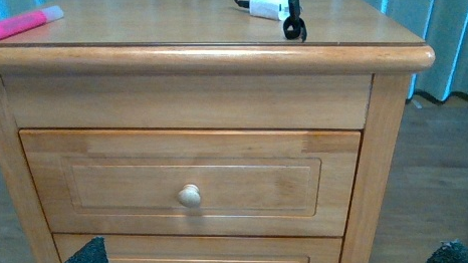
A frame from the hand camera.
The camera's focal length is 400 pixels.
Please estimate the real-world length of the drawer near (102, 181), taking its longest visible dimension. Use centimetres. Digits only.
36.5

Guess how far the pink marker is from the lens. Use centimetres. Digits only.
40.1

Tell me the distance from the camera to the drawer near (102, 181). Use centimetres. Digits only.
46.1

